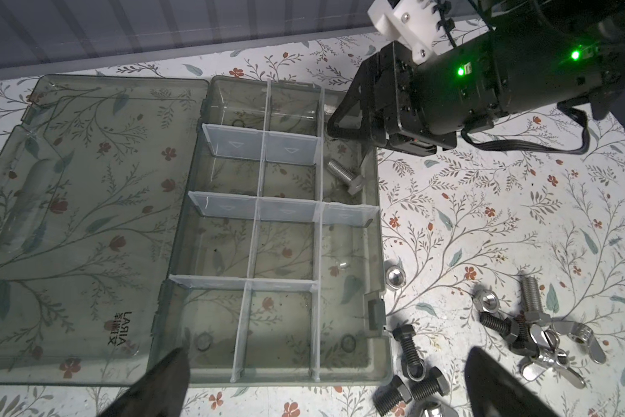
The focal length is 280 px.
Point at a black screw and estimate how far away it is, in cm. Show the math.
Pixel: (404, 333)
Edge pixels: (401, 326), (420, 380)
Span in the image = sqrt((420 - 401)^2 + (380 - 326)^2) = 57 px
Physical span ≈ 5.4 cm
Depth = focal length * physical span / span in the image = 280 * 5.4 / 57 = 26.5 cm
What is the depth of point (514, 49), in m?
0.176
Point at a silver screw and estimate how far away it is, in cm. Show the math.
Pixel: (355, 181)
Edge pixels: (332, 159), (360, 190)
Span in the image = sqrt((360 - 332)^2 + (190 - 159)^2) = 42 px
Physical span ≈ 5.0 cm
Depth = focal length * physical span / span in the image = 280 * 5.0 / 42 = 33.3 cm
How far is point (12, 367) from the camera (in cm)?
23.9
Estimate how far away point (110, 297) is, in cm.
27.0
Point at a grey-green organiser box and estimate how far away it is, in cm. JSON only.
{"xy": [164, 224], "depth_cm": 30.3}
